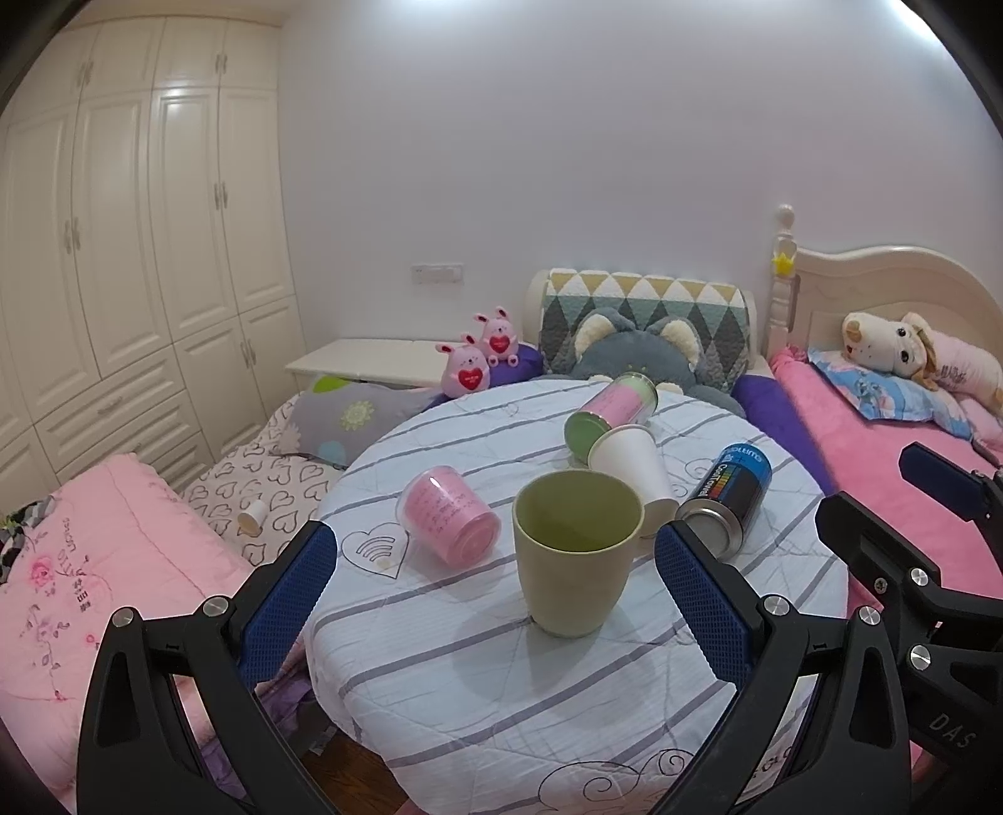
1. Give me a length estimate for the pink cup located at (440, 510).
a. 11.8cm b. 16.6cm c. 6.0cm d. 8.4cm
d. 8.4cm
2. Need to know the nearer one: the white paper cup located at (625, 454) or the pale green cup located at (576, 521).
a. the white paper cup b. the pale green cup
b. the pale green cup
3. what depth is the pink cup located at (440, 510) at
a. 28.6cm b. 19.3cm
a. 28.6cm
